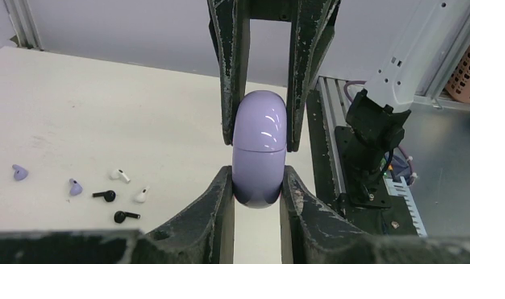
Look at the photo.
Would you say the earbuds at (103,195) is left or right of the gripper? Left
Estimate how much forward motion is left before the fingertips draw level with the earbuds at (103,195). 13.6 centimetres
